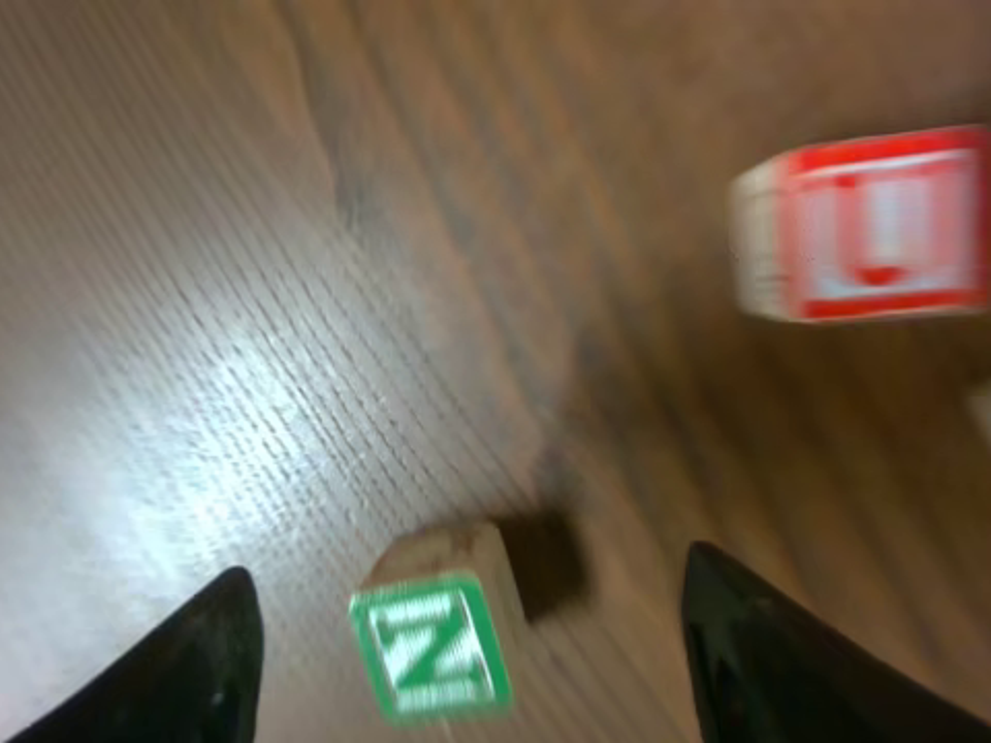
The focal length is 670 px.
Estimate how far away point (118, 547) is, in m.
0.186
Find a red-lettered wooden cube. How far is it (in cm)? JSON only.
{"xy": [864, 213], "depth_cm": 11.2}
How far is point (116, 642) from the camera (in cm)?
19.1
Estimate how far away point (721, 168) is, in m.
0.142
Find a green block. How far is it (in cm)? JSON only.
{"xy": [424, 628], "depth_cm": 13.9}
